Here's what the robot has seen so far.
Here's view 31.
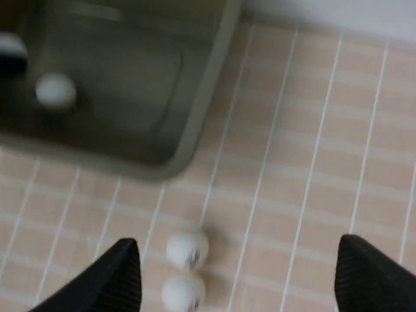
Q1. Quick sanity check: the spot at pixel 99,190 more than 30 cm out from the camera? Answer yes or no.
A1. Yes

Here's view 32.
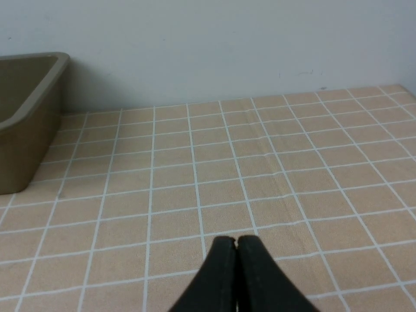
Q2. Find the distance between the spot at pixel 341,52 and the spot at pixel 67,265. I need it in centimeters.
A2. 44.8 cm

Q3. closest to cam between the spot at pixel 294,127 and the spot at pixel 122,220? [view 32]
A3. The spot at pixel 122,220

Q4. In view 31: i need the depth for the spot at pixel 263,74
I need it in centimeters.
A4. 45.1 cm

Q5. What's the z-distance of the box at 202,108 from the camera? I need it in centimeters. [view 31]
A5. 34.0 cm

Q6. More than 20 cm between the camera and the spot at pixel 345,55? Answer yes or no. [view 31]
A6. Yes

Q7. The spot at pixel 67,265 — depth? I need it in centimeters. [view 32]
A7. 33.3 cm

